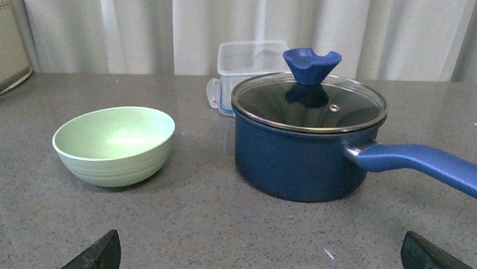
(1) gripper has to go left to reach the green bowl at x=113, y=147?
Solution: yes
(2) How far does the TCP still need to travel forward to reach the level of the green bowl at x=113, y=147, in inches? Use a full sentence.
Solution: Measured along the approach axis, the fingertips are short of the green bowl at x=113, y=147 by 12.3 inches.
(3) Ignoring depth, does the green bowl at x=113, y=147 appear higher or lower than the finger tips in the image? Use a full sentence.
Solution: The green bowl at x=113, y=147 is higher in the image.
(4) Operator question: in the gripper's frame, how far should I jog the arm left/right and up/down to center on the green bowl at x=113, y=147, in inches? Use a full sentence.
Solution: The in-plane displacement from the gripper axis to the green bowl at x=113, y=147 amounts to 6.0 inches left and 5.2 inches down.
